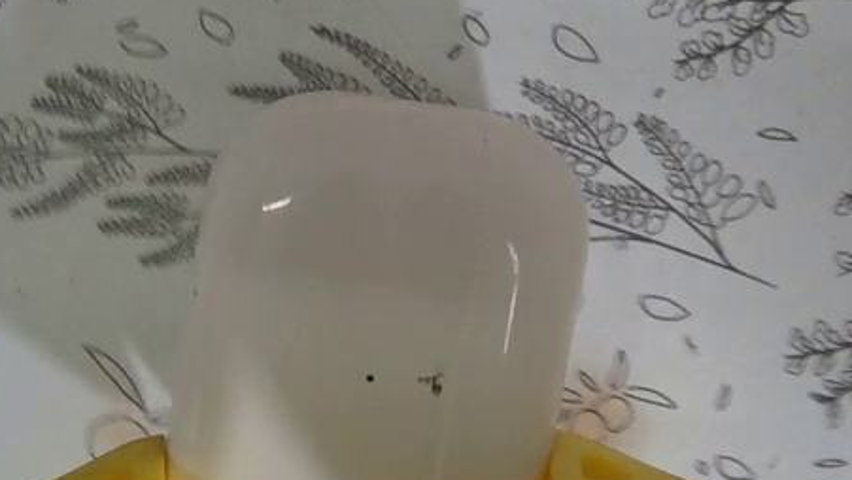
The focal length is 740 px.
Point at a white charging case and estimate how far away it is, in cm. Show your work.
Location: (369, 371)
Edges: (189, 318), (560, 389)
Apparent size = sqrt((560 - 189)**2 + (389 - 318)**2) = 378 px
Physical size ~ 4.2 cm
Distance from the camera = focal length * physical size / apparent size = 740 * 4.2 / 378 = 8.2 cm
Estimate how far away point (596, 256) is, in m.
0.098
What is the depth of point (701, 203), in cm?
9.8
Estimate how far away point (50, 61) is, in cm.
10.0
